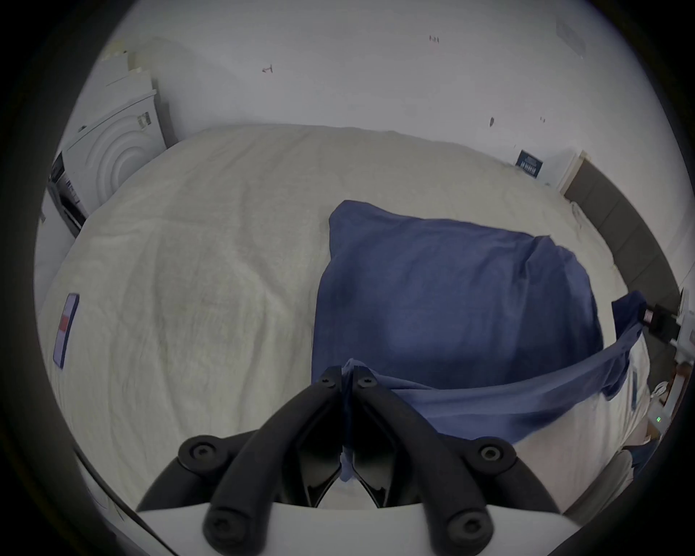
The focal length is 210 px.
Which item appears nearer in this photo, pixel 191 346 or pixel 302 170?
pixel 191 346

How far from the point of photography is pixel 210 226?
0.886ft

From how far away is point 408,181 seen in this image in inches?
15.47

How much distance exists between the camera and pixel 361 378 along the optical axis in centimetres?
9.1

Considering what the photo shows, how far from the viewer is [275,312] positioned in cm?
20.7

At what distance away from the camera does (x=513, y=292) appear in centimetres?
23.3

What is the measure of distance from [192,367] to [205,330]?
0.044 meters

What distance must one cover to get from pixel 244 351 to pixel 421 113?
0.978 m

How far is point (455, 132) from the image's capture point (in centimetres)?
67.2

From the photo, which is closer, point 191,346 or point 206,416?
point 206,416

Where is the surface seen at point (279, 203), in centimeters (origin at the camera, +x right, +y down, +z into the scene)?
(-11.1, -12.1, 30.8)

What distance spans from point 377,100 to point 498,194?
1.983 ft

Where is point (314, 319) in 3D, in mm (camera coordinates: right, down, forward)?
(-35, 42, 208)

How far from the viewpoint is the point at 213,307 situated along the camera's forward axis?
0.658 feet

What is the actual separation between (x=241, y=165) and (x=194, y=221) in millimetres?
205

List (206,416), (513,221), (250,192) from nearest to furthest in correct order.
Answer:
1. (206,416)
2. (250,192)
3. (513,221)

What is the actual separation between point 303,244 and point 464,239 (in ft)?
0.801

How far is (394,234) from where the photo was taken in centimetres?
27.5

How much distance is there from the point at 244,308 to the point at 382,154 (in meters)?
0.500

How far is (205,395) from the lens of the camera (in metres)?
0.148

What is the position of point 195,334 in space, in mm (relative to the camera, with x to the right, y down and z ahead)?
(-168, 62, 180)

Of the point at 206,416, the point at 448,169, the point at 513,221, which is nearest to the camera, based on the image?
the point at 206,416
